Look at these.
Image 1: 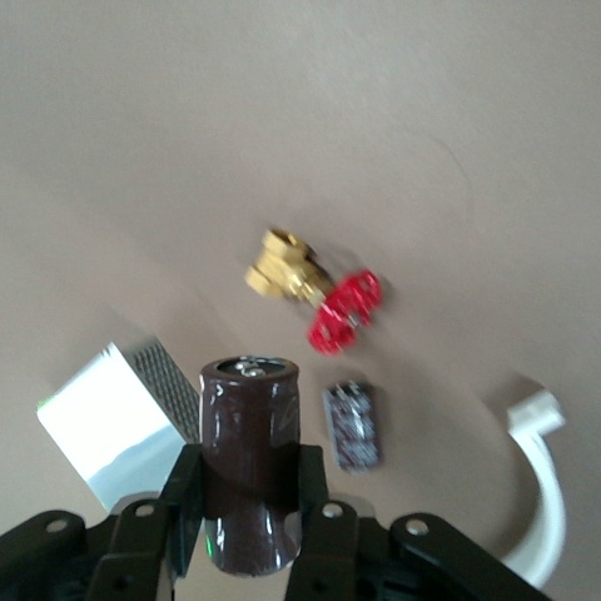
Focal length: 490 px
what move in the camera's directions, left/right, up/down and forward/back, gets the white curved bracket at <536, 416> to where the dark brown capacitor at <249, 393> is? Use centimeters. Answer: left by 14.0, up by 3.1, back by 10.6
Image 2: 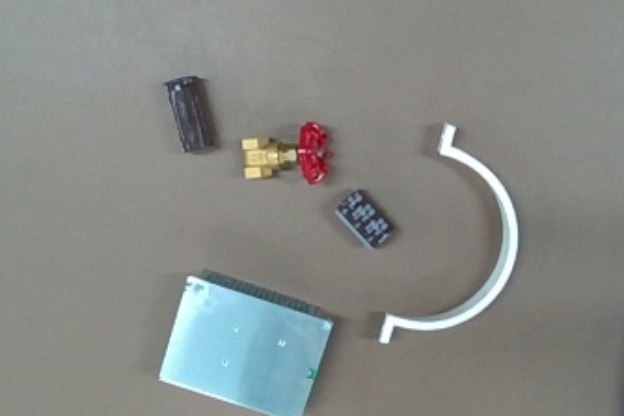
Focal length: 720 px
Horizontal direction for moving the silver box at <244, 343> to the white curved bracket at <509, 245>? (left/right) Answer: right
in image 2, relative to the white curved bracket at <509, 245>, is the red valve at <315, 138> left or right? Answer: left
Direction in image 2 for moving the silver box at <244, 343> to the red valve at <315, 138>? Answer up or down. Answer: up
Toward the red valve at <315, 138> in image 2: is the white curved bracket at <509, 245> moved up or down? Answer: up
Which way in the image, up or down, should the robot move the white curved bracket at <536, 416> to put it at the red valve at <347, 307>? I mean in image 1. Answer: up
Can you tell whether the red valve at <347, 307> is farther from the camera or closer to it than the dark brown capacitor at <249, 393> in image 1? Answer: farther
